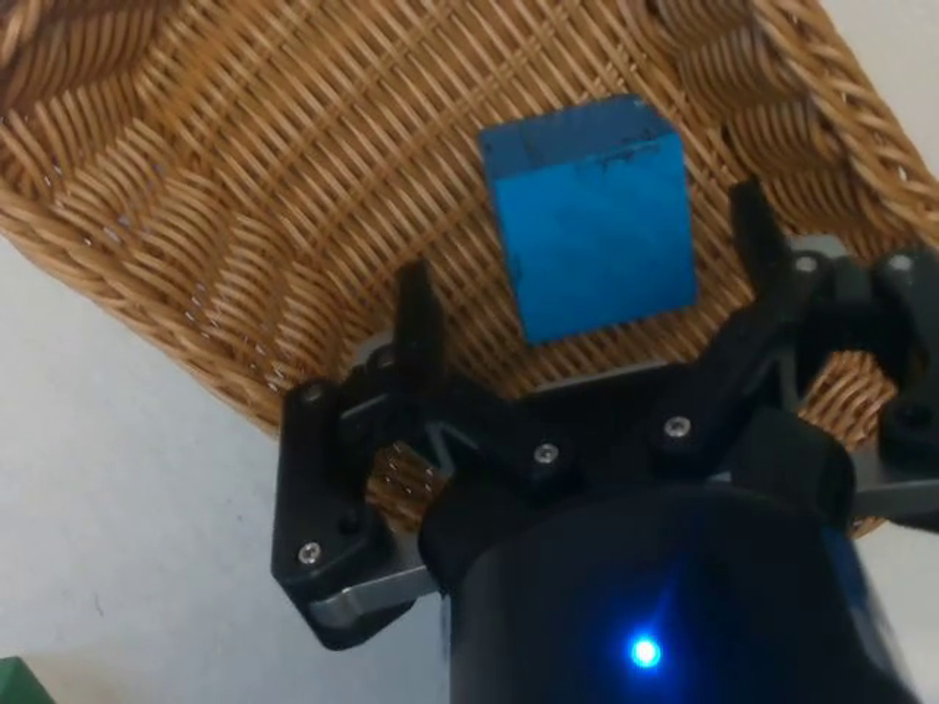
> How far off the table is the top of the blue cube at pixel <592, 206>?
7.1 centimetres
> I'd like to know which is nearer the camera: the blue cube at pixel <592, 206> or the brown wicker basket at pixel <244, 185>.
The blue cube
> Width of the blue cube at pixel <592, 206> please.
4.8 centimetres
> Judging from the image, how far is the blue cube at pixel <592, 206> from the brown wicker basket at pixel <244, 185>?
11.7 centimetres
